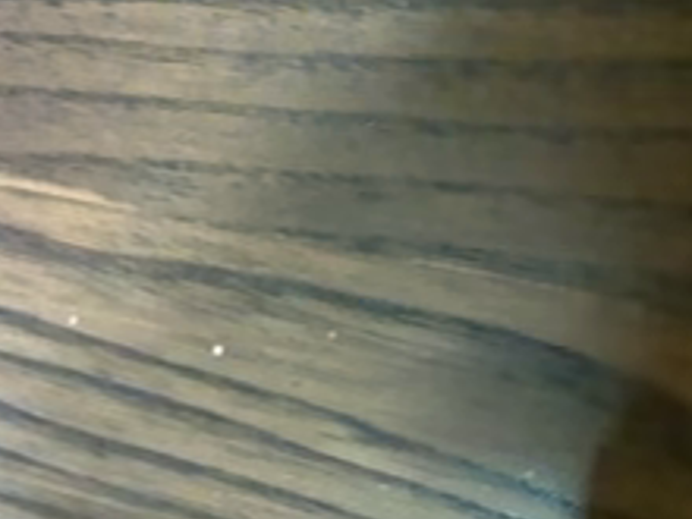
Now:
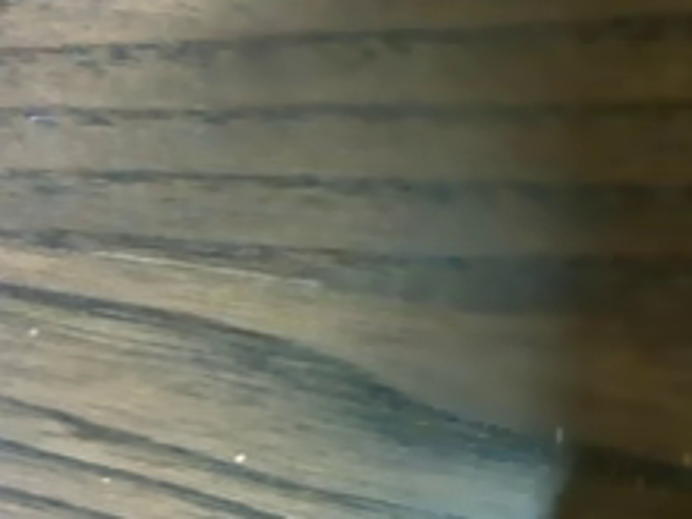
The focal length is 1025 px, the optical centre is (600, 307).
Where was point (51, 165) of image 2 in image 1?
[380, 171]
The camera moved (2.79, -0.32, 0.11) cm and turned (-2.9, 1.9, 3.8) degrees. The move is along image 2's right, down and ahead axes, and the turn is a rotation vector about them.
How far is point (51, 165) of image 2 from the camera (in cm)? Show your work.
Match in image 1: (380, 171)
Lens distortion: small
Corrected for the turn = (380, 171) rotated by (2.9, -1.9, -3.8) degrees = (332, 133)
Disparity in x = 332 − 51 = 281 px
Pixels from centre = 332 − 600 = -268 px
Depth = (focal length × move right − pixels from centre × move ahead) ÷ disparity = (1025 × 2.79 − (-268) × 0.11) ÷ 281 = (2859.75 − (-29.48)) ÷ 281 = 2889.23 ÷ 281 = 10.3 cm
